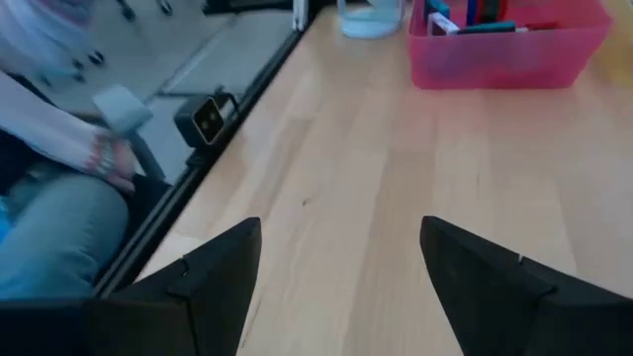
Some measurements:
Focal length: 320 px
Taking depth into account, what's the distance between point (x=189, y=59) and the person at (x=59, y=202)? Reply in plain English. ~91.6 inches
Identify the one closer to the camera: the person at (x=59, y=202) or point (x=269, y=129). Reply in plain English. That would be point (x=269, y=129).
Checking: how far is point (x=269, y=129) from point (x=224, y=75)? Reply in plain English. They're about 79.7 inches apart.
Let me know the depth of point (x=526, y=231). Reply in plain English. About 9.4 inches from the camera.
